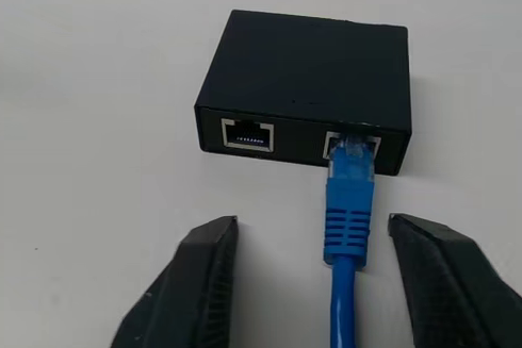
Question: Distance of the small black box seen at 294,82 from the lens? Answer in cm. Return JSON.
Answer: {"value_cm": 11.4}

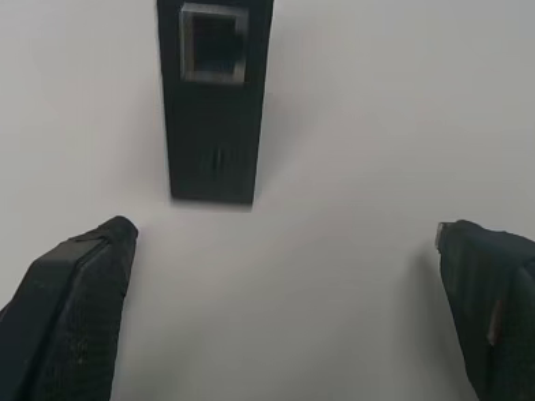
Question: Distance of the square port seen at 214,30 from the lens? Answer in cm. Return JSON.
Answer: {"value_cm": 9.1}

